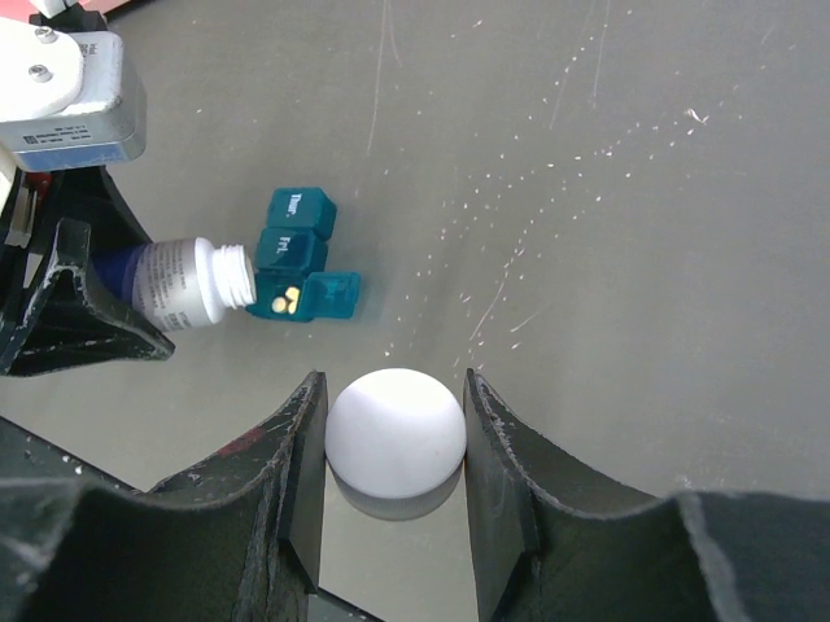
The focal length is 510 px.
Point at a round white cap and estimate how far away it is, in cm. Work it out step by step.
Position in the image: (394, 432)
Opposite edges: (395, 368), (395, 520)
Apparent size = 520 − 368 = 152 px
Real size ≈ 4.1 cm
Depth = focal length × real size ÷ apparent size = 510 × 4.1 ÷ 152 = 13.8 cm
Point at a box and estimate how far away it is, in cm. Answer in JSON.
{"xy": [292, 246], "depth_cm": 32.0}
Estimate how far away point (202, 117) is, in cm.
42.0
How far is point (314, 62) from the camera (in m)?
0.40
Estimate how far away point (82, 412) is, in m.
0.37
